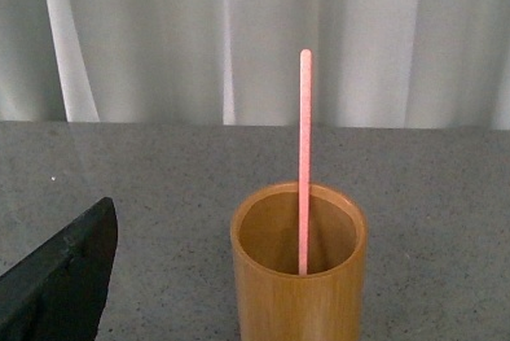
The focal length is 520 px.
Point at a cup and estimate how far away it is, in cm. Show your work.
Position in the image: (299, 320)
Edges: (237, 291), (361, 291)
Apparent size = 361 - 237 = 124 px
Real size ≈ 7.5 cm
Distance from the camera = focal length * real size / apparent size = 520 * 7.5 / 124 = 31.5 cm
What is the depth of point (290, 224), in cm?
35.7
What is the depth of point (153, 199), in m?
0.54
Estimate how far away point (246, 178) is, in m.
0.56
